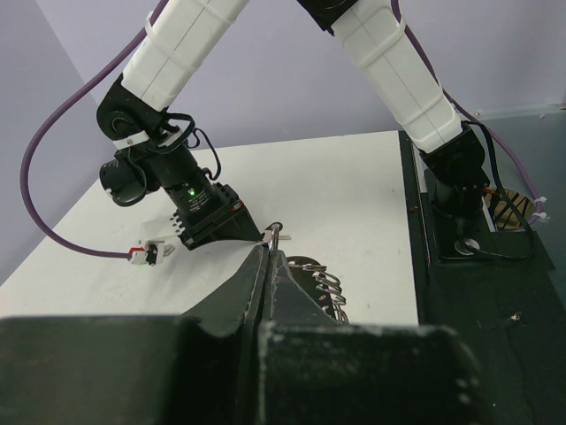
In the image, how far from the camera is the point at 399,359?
0.03 meters

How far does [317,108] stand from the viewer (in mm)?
771

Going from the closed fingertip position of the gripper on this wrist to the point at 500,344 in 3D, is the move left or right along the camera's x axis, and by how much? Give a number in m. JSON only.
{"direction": "right", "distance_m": 0.239}

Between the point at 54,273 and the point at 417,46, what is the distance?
66.7cm

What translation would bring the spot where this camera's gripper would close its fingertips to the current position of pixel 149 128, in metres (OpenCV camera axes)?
(-0.141, -0.114, 0.235)

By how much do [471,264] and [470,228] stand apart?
2.34 inches

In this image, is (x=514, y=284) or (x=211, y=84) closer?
(x=514, y=284)

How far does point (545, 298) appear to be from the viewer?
0.39 metres

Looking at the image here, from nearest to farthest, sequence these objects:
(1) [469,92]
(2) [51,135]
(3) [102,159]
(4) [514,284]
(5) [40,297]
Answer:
(4) [514,284] → (5) [40,297] → (1) [469,92] → (2) [51,135] → (3) [102,159]

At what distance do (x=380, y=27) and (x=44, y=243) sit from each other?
0.71 meters

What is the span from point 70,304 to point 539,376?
2.055ft

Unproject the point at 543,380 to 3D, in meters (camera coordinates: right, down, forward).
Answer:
(0.255, 0.159, 0.334)

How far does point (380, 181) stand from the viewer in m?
0.61

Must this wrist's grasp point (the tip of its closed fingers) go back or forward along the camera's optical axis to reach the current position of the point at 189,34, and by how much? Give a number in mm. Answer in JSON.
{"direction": "forward", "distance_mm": 181}

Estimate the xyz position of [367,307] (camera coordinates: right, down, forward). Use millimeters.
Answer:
(107, 113, 432)

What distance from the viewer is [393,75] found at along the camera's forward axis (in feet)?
1.19

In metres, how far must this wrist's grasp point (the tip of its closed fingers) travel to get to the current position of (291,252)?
0.38

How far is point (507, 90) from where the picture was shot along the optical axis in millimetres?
669

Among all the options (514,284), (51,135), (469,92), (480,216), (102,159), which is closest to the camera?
(514,284)

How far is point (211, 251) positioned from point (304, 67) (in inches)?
16.75

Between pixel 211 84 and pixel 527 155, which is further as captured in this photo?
pixel 211 84

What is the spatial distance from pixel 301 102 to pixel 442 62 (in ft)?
0.95

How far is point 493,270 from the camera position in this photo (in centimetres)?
43.2

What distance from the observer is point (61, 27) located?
2.460ft

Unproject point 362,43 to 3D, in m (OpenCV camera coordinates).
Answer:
(0.080, -0.171, 0.342)

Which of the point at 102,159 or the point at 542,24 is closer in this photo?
the point at 542,24

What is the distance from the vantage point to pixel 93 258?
2.045ft
